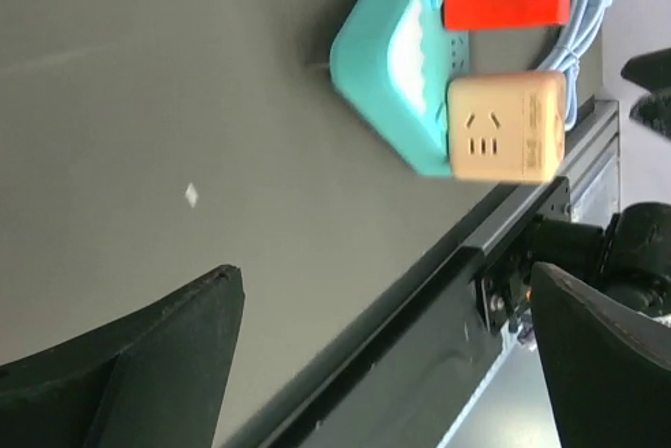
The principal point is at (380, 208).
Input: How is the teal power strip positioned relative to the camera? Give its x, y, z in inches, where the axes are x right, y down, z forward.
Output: [0.3, -2.6, 9.5]
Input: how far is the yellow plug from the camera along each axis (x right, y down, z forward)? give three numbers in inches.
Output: [2.6, -1.9, 11.2]
